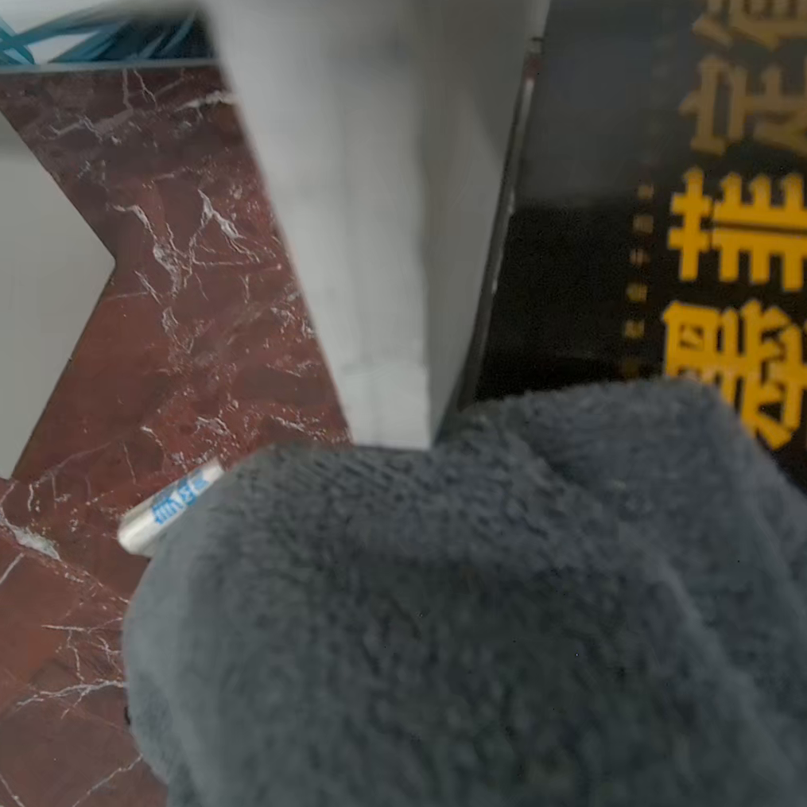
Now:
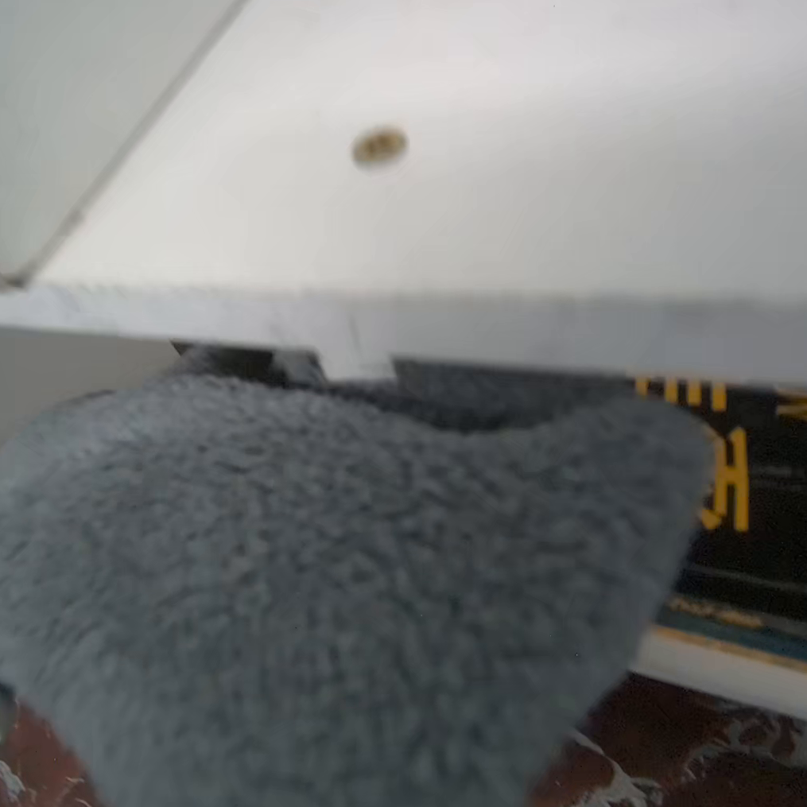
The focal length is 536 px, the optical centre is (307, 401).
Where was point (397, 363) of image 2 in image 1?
moved
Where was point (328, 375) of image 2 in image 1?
moved
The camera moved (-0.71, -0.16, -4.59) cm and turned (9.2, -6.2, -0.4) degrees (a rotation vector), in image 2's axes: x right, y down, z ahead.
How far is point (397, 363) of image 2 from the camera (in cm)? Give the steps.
Same point in image 1: it moved, so can't triangulate
Depth by eye ≈ 6.8 cm
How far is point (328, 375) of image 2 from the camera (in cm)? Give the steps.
Same point in image 1: it moved, so can't triangulate
Depth by eye ≈ 7.3 cm
